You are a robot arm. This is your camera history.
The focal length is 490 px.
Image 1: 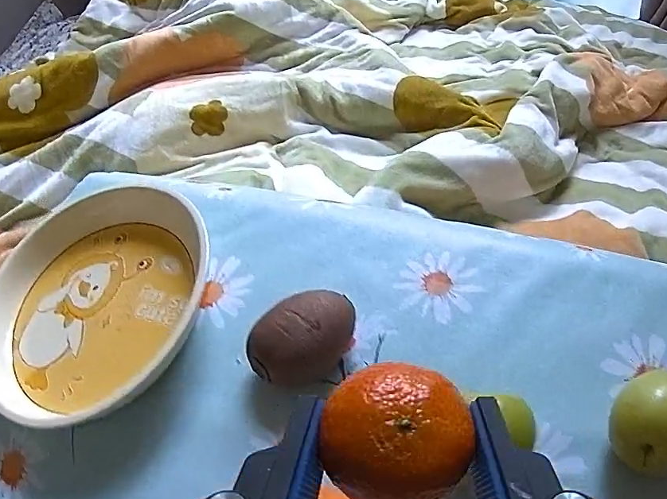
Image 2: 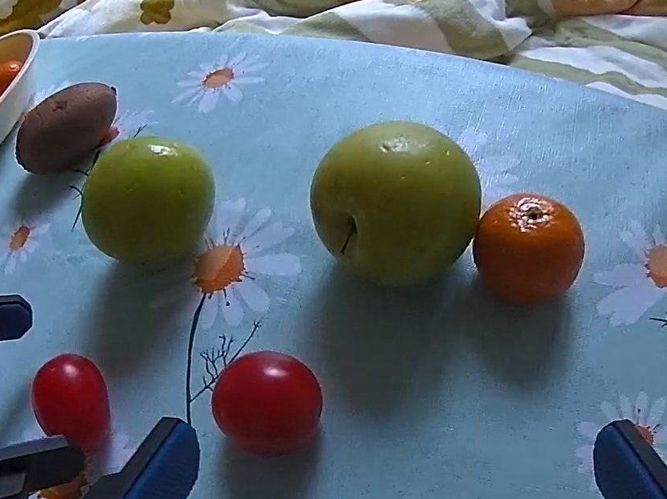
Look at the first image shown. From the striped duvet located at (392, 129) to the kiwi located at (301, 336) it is 0.50m.
